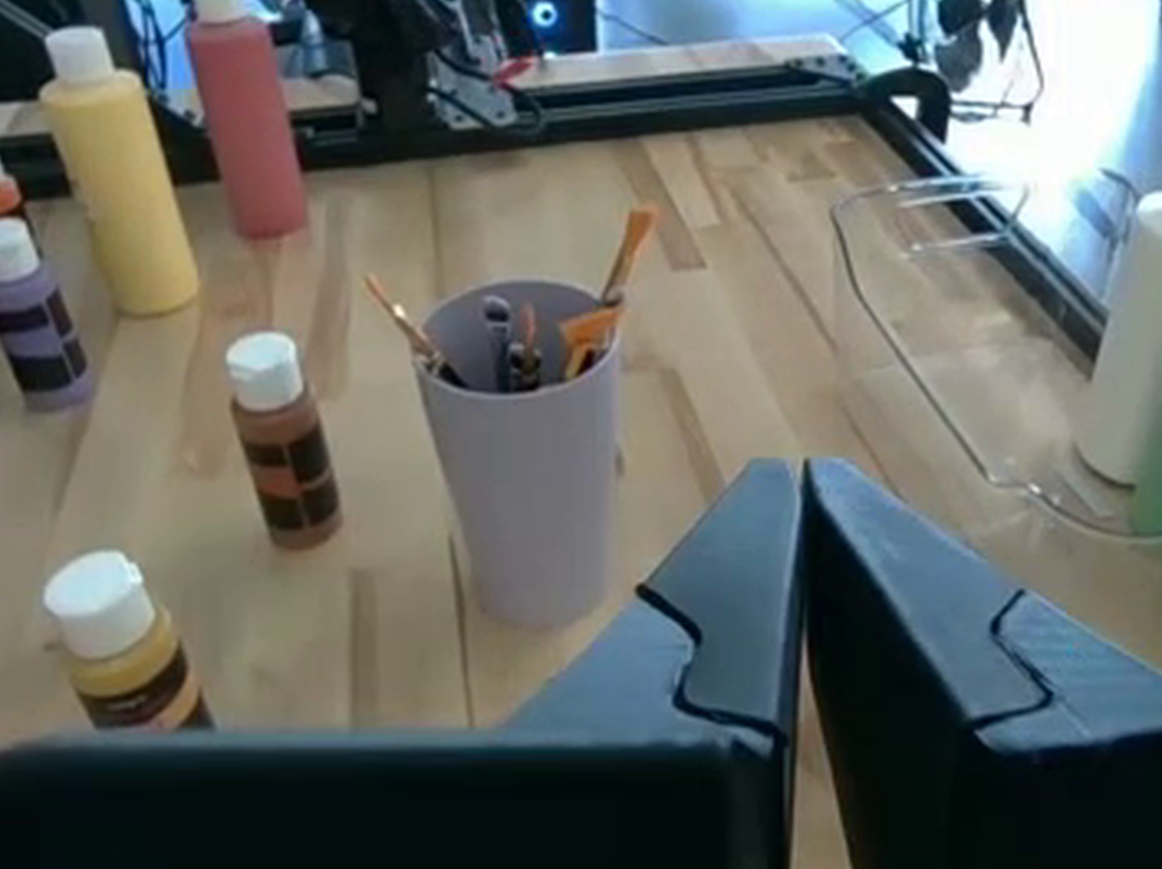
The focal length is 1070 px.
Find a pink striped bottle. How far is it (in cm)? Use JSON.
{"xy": [232, 41], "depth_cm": 63.3}
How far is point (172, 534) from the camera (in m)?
0.483
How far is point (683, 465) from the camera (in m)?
0.530
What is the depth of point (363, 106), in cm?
79.1
